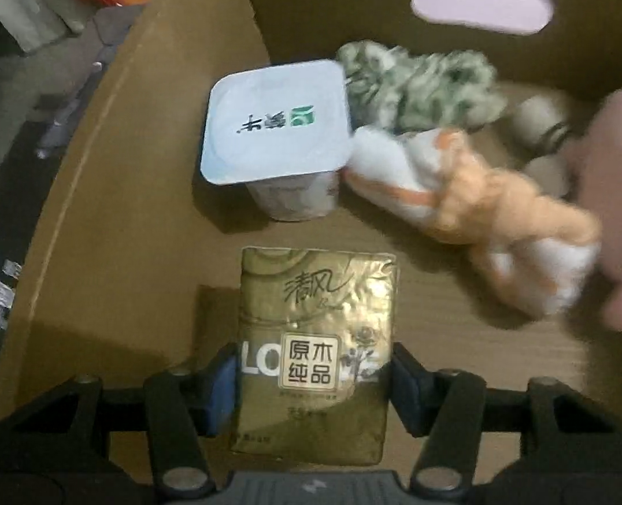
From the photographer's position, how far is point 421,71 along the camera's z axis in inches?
8.40

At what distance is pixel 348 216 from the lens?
224mm

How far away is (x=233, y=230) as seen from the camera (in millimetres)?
230

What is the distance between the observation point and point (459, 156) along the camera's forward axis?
18.3cm

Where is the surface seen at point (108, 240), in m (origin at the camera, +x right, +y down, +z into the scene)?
(-0.072, -0.004, 0.143)

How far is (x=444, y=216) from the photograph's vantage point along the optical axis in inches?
7.30

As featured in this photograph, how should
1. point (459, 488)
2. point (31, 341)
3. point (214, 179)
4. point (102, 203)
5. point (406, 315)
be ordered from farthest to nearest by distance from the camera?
1. point (406, 315)
2. point (214, 179)
3. point (102, 203)
4. point (31, 341)
5. point (459, 488)

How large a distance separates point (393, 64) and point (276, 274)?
152 mm

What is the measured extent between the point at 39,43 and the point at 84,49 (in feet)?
3.391

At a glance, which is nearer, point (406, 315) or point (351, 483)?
point (351, 483)

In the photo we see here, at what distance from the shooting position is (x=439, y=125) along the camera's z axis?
0.201m

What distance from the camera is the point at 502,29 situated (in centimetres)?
20.4

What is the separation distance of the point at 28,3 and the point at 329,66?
4.419 feet

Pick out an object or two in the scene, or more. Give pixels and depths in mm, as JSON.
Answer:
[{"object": "green patterned cloth", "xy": [419, 90], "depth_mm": 204}, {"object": "orange-and-white soft toy", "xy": [477, 211], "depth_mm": 177}, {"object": "open cardboard box", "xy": [147, 101], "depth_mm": 156}, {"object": "white yogurt cup", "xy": [277, 122], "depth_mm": 178}, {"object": "gold tissue pack", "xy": [318, 356], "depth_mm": 126}]

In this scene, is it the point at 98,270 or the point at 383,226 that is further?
the point at 383,226

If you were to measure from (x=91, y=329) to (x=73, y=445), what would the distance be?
0.080m

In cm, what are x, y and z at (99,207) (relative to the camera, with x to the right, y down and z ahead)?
(-7.3, -1.6, 13.7)

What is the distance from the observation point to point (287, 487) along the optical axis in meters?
0.060
